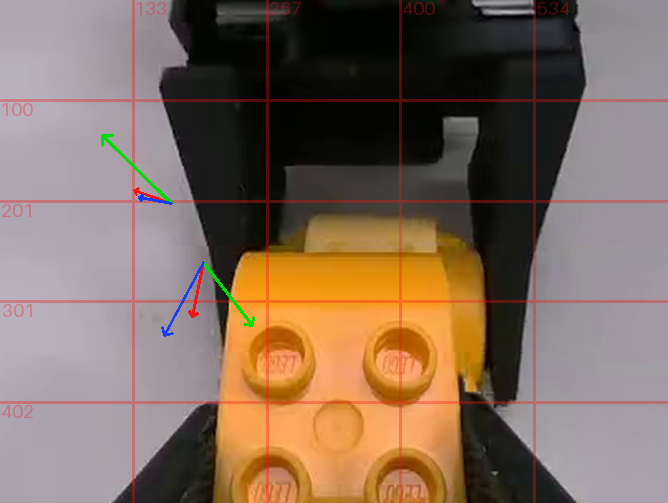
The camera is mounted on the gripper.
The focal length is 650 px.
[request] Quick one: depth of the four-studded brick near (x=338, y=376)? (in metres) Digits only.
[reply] 0.094
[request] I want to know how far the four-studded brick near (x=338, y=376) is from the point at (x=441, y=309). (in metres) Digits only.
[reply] 0.018
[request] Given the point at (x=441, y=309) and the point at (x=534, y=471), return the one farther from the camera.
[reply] point at (x=441, y=309)
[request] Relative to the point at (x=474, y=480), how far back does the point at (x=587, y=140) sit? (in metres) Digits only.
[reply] 0.147
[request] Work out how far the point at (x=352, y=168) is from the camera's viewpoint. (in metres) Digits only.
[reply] 0.225
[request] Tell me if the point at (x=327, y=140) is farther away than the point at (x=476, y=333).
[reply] yes
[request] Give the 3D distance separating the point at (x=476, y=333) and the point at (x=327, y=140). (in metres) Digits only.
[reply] 0.082
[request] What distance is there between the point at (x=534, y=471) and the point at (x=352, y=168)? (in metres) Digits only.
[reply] 0.163
